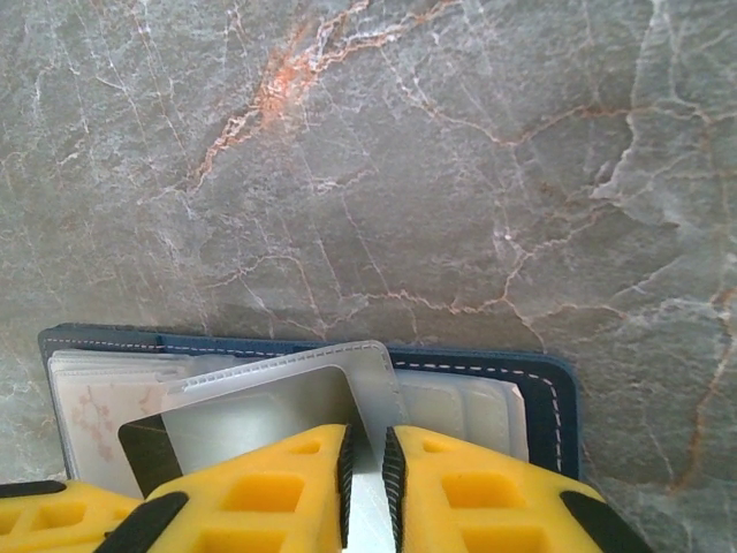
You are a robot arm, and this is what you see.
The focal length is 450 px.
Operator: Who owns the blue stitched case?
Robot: The photo doesn't show who owns it.
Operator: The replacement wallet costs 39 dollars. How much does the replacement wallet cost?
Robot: 39 dollars
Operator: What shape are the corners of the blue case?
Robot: The corners of the blue case are rounded.
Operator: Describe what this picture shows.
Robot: Yellow gripper fingers with black tips reach over an open blue case with light stitching and clear plastic sleeves, lying on a grey marble-like surface with white and rusty veins.
Operator: Tell me the distance from the camera to the spot at (559, 398).
Robot: around 79 millimetres
Operator: which is deeper the point at (523, 96) or the spot at (255, 421)
Robot: the spot at (255, 421)
